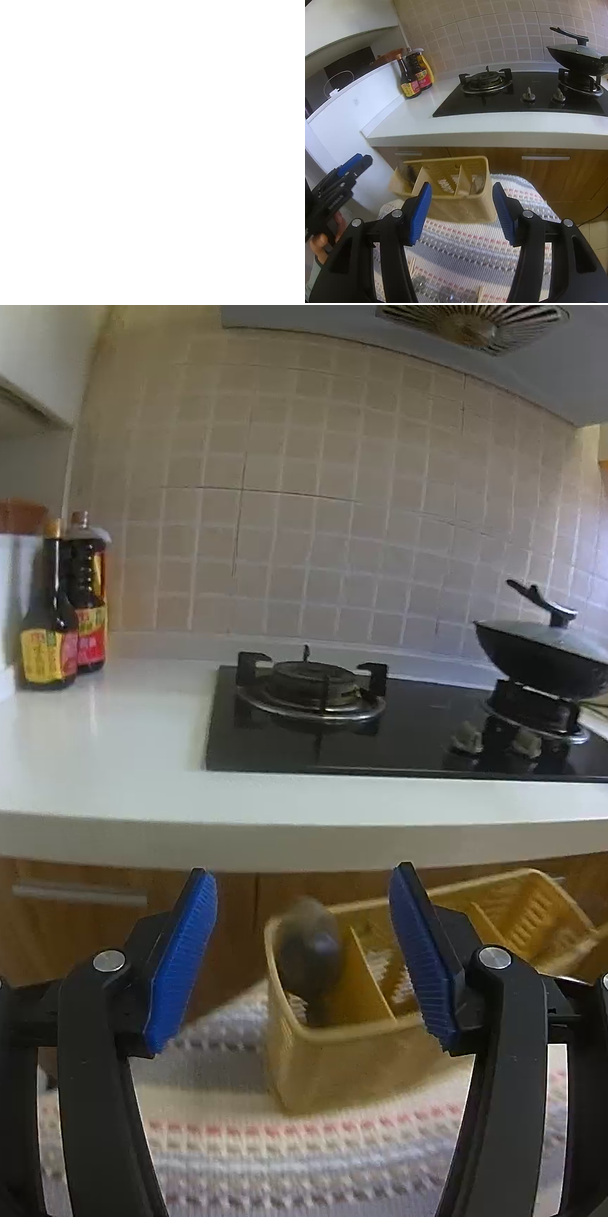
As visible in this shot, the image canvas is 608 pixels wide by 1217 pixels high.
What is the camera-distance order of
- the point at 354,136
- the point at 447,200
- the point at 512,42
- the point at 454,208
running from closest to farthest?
the point at 447,200 < the point at 454,208 < the point at 354,136 < the point at 512,42

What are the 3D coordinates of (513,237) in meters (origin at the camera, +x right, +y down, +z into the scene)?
(0.029, 0.045, 0.061)

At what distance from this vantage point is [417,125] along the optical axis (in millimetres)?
466

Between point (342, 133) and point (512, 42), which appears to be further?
point (512, 42)

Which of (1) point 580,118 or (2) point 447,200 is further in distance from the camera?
(1) point 580,118

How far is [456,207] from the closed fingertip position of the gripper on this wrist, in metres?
0.110

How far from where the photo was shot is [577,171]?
1.093 feet

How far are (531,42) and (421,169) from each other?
0.814 meters

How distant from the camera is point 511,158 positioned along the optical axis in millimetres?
381

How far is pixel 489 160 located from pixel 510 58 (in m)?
0.630

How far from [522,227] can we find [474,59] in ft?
2.874

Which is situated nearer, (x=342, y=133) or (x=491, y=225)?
(x=491, y=225)

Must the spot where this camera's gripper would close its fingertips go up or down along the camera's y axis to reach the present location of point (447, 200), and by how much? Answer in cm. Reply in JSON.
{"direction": "down", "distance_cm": 3.6}

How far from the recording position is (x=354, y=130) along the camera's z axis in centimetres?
50.8

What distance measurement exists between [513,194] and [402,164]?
25.4 cm

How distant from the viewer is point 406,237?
63mm

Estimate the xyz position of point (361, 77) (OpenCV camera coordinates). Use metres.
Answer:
(-0.451, -0.345, 0.498)

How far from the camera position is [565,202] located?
1.488 feet

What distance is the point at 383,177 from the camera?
2.191 feet

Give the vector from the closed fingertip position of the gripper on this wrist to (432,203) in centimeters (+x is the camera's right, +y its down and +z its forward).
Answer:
(-4.9, 5.0, 10.1)

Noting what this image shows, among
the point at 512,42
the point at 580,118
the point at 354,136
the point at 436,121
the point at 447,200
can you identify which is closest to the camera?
the point at 447,200

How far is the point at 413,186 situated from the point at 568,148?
393mm

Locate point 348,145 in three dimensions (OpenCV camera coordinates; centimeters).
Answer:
(-46.2, -2.9, 48.6)

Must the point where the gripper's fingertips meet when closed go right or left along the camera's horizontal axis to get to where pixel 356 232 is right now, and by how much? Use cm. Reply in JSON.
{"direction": "left", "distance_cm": 6.2}

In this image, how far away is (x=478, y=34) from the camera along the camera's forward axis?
0.591 m

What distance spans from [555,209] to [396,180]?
2.128 ft

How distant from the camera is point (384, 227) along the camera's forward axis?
0.065 m
